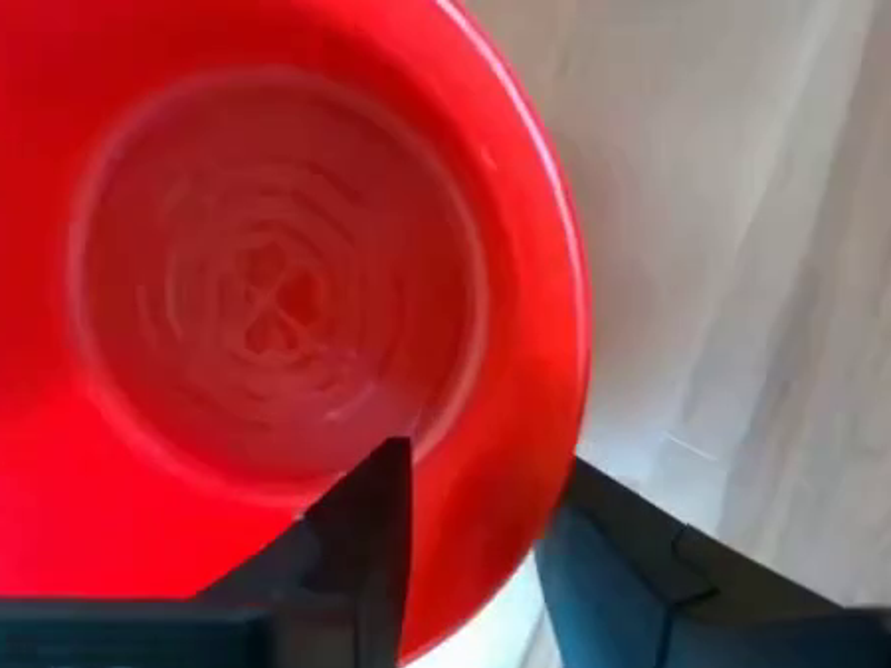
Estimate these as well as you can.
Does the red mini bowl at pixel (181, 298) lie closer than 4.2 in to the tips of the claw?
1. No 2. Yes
2
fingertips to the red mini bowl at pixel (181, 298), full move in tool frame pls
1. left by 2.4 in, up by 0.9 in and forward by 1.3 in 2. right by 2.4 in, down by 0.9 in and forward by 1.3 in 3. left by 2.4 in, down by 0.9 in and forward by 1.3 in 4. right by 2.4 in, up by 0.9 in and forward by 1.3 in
1
